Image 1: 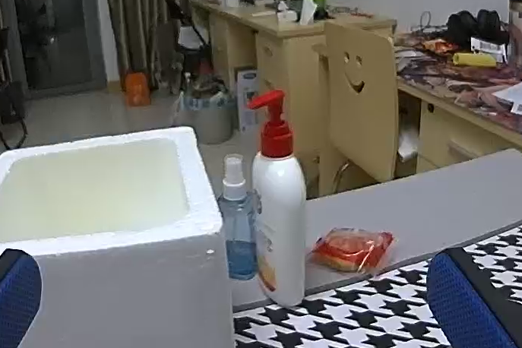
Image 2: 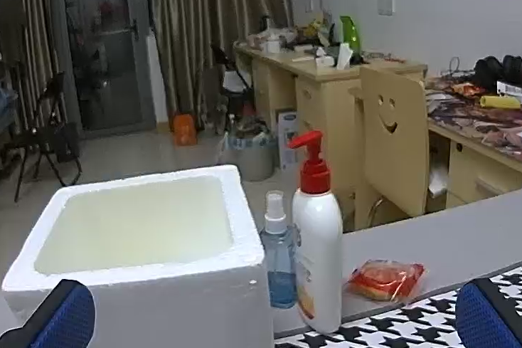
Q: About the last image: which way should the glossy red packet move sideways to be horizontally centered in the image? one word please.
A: Left
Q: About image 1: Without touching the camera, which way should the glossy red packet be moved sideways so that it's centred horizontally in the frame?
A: Left
